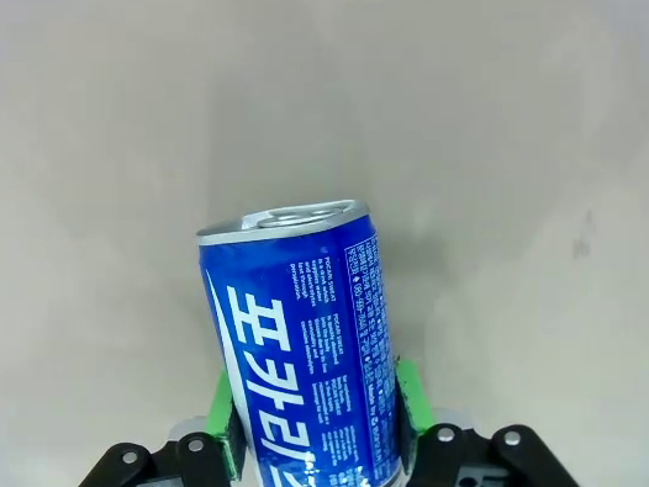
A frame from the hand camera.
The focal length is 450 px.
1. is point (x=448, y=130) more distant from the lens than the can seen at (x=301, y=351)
yes
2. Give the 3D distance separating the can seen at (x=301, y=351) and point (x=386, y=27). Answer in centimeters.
11.9 centimeters
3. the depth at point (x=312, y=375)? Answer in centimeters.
10.5 centimeters
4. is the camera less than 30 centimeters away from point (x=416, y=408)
yes
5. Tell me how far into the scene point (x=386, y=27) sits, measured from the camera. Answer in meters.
0.154 meters
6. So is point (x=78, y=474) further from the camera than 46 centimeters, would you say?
no
